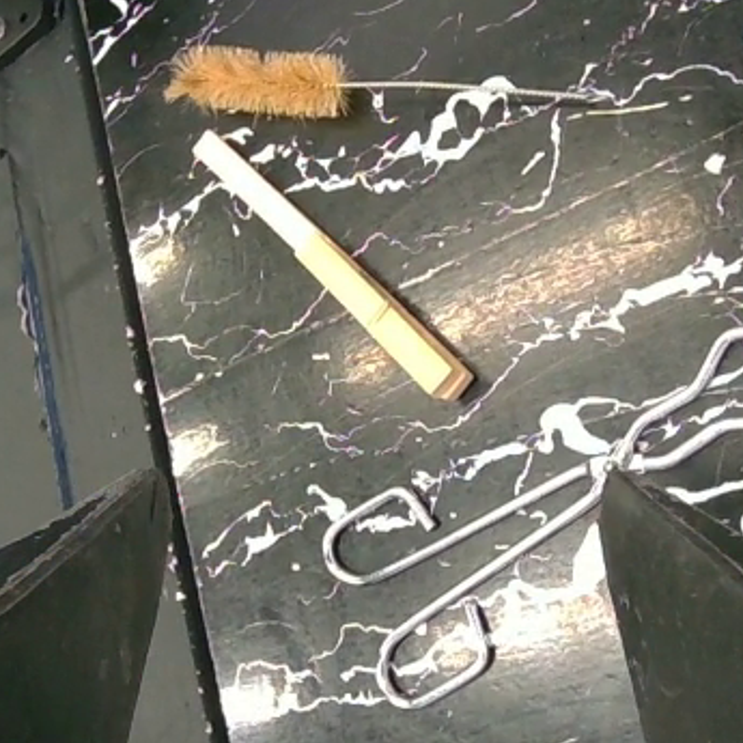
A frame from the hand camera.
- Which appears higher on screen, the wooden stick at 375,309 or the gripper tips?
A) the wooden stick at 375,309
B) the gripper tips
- A) the wooden stick at 375,309
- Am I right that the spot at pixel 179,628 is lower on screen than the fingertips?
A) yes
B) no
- A) yes
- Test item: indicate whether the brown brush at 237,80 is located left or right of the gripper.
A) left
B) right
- A) left
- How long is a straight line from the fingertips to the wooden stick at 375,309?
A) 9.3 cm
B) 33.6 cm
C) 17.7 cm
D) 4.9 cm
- C) 17.7 cm
